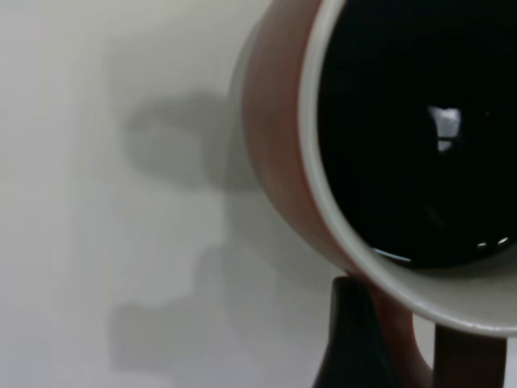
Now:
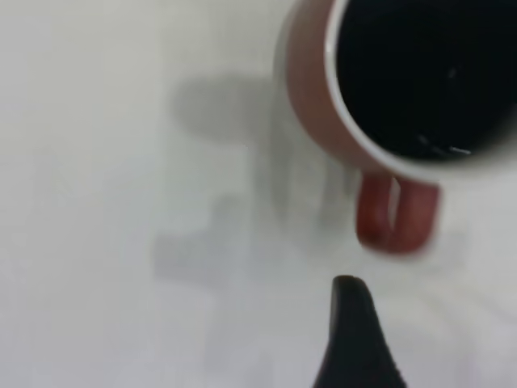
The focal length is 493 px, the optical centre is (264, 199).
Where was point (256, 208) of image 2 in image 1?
out of view
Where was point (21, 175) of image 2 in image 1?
out of view
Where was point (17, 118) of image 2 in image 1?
out of view
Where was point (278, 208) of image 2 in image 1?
out of view
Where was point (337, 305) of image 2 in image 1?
on the gripper
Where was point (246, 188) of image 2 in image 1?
out of view
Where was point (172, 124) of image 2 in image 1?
out of view
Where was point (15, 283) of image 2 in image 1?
out of view
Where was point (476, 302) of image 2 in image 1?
out of view
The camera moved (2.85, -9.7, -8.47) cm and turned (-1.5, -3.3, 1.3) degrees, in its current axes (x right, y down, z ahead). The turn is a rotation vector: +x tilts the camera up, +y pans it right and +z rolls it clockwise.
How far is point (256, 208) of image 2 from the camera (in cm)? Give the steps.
Same point in image 1: out of view, so can't triangulate
Depth ~ 25.4 cm
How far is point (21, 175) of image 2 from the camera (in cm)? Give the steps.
Same point in image 1: out of view, so can't triangulate
Depth ~ 24.8 cm
